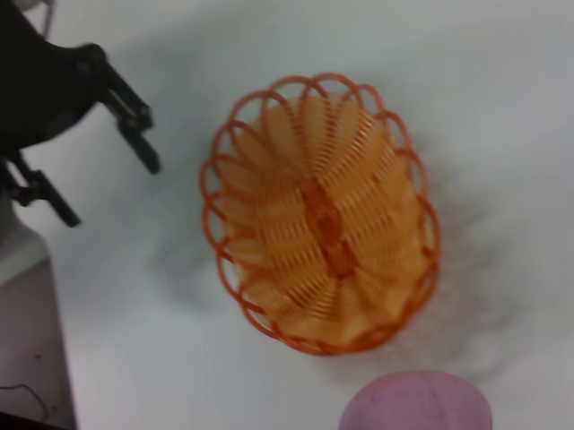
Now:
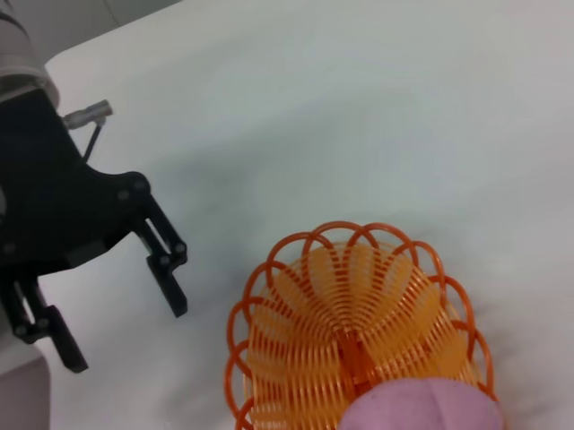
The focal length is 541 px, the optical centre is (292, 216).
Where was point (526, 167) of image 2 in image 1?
[464, 14]
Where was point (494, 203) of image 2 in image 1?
[436, 51]
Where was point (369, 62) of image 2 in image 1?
out of view
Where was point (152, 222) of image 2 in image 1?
[115, 91]
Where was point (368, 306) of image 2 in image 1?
[324, 153]
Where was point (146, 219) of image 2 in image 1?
[109, 90]
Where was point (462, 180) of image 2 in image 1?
[406, 33]
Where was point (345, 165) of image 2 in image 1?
[297, 31]
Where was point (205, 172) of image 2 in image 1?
[163, 54]
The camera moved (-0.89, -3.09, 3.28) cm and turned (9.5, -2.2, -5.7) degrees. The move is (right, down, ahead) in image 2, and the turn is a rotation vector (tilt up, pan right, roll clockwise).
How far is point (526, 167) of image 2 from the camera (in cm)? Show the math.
Match in image 1: (464, 14)
Lens distortion: small
Corrected for the turn = (464, 14) rotated by (-9.5, 2.2, 5.7) degrees = (493, 127)
Shift in y = 127 - 167 = -40 px
Pixels from centre = 127 - 216 = -89 px
Depth = (focal length * move down - pixels from centre * move ahead) / shift = (541 * (-3.09) - (-89) * 3.28) / (-40) = (-1671.69 - (-291.92)) / (-40) = -1379.77 / (-40) = 34.5 cm
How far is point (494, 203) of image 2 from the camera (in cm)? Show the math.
Match in image 1: (436, 51)
Lens distortion: small
Corrected for the turn = (436, 51) rotated by (-9.5, 2.2, 5.7) degrees = (464, 159)
Shift in y = 159 - 203 = -44 px
Pixels from centre = 159 - 216 = -57 px
Depth = (focal length * move down - pixels from centre * move ahead) / shift = (541 * (-3.09) - (-57) * 3.28) / (-44) = (-1671.69 - (-186.96)) / (-44) = -1484.73 / (-44) = 33.7 cm
